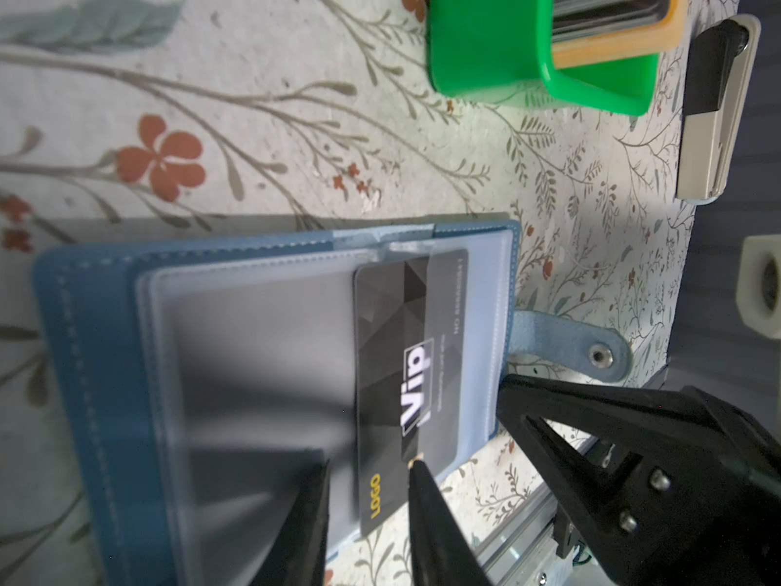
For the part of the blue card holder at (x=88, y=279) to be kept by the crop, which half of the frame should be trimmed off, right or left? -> right
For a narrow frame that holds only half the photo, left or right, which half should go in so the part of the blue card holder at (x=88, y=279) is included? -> left
